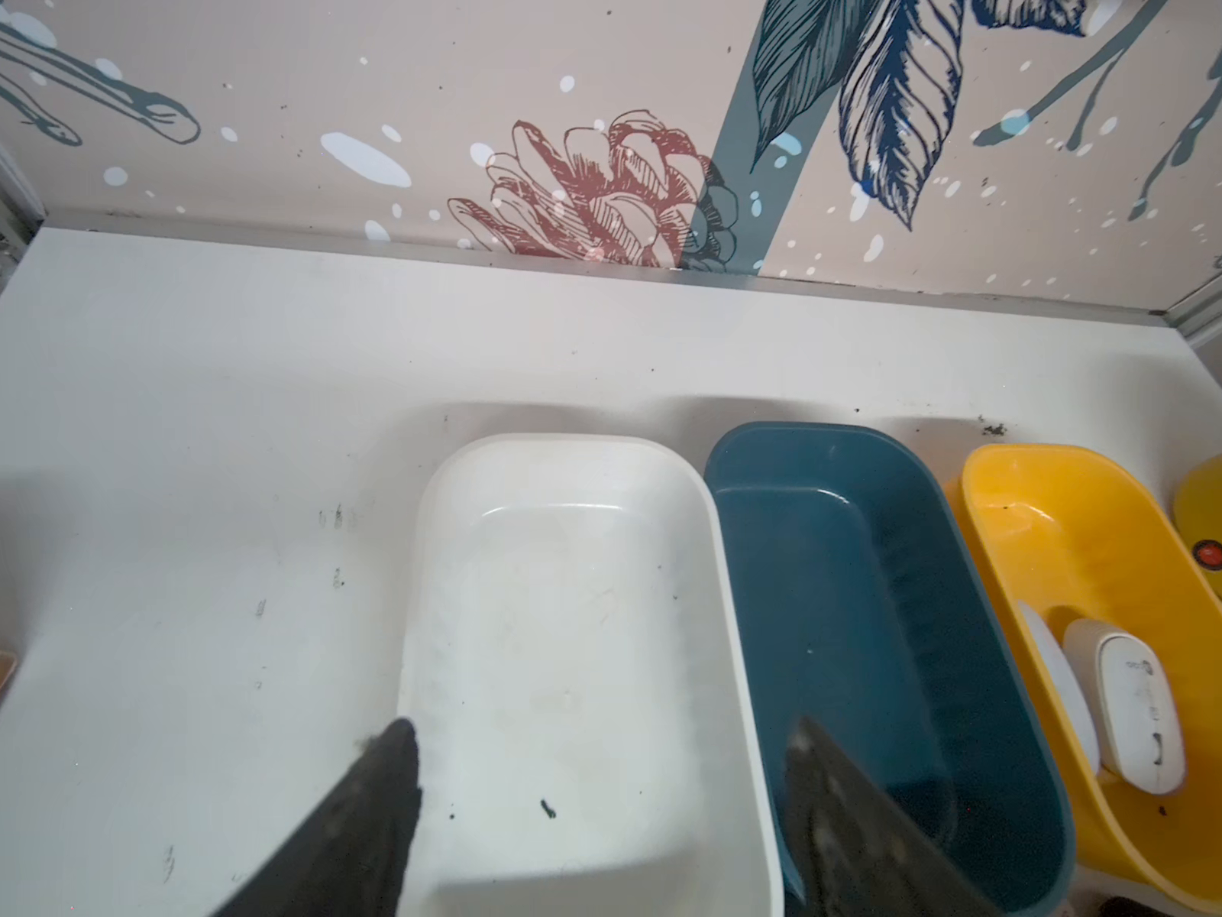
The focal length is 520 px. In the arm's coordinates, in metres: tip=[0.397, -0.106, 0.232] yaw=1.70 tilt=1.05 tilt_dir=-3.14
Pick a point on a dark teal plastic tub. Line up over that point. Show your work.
Dark teal plastic tub: at (870, 628)
Where the gripper would land: (514, 780)
Error right in the image ≈ 0.229 m
Error up in the image ≈ 0.081 m
Image right, in the arm's axes = (cos(yaw), sin(yaw)) = (cos(1.70), sin(1.70)) = (-0.129, 0.992)
Image up, in the arm's axes = (-sin(yaw), cos(yaw)) = (-0.992, -0.129)
Move = error right × image right + error up × image up = 0.229 × (-0.129, 0.992) + 0.081 × (-0.992, -0.129) = (-0.110, 0.217) m
Target = tip + move = (0.397, -0.106) + (-0.110, 0.217) = (0.287, 0.111) m
Length of the move = √((-0.110)² + 0.217²) = 0.243 m
Lined up already (within 0.02 m)? 0.243 ≥ 0.02, so no
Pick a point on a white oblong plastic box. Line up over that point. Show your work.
White oblong plastic box: at (574, 698)
Where the gripper would land: (514, 780)
Error right in the image ≈ 0.031 m
Error up in the image ≈ 0.036 m
Image right, in the arm's axes = (cos(yaw), sin(yaw)) = (cos(1.70), sin(1.70)) = (-0.129, 0.992)
Image up, in the arm's axes = (-sin(yaw), cos(yaw)) = (-0.992, -0.129)
Move = error right × image right + error up × image up = 0.031 × (-0.129, 0.992) + 0.036 × (-0.992, -0.129) = (-0.040, 0.026) m
Target = tip + move = (0.397, -0.106) + (-0.040, 0.026) = (0.357, -0.080) m
Length of the move = √((-0.040)² + 0.026²) = 0.048 m
Lined up already (within 0.02 m)? 0.048 ≥ 0.02, so no
